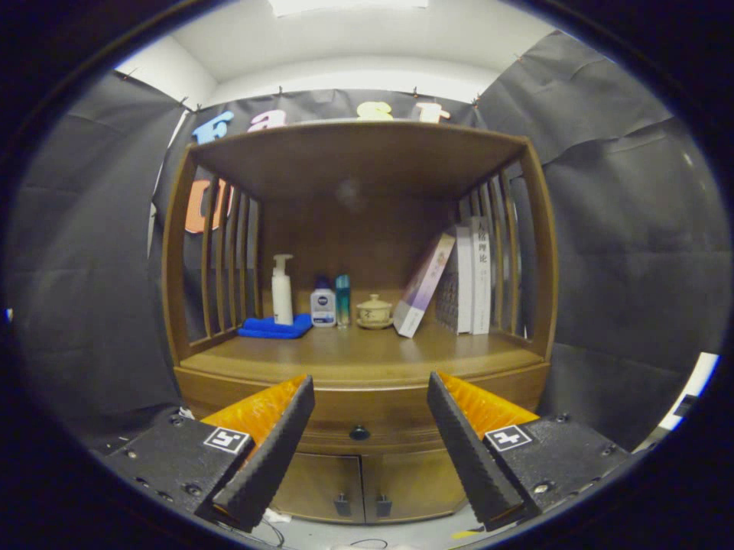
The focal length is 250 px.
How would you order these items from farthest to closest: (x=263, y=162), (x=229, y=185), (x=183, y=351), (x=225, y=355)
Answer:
(x=229, y=185), (x=263, y=162), (x=225, y=355), (x=183, y=351)

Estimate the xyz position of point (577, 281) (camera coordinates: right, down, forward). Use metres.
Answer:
(0.710, 0.021, 0.598)

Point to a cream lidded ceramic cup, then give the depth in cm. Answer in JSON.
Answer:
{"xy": [375, 312], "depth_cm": 52.7}

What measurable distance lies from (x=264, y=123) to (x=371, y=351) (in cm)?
140.1

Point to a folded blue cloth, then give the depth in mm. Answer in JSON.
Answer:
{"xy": [273, 328], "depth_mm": 455}

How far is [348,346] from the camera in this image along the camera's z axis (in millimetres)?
416

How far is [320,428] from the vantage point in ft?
0.80

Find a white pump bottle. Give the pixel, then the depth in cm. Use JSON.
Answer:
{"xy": [282, 289], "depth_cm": 53.0}

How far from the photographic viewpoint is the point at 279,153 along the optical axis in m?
0.34

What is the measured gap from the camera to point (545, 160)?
67.5 centimetres

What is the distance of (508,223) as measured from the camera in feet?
1.21

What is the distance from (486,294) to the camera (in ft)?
1.44

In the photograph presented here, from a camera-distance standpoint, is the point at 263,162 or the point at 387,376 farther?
the point at 263,162

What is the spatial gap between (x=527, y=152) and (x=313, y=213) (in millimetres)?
513

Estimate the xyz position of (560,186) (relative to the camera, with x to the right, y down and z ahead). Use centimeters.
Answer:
(71.2, -38.0, 63.4)

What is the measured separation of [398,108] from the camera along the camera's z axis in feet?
3.59

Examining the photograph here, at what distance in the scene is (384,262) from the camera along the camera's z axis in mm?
611

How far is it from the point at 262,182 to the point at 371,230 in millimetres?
298

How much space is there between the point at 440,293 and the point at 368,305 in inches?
6.84

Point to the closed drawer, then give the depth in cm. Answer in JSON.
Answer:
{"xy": [360, 421], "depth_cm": 24.7}

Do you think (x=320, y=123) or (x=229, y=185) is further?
(x=229, y=185)
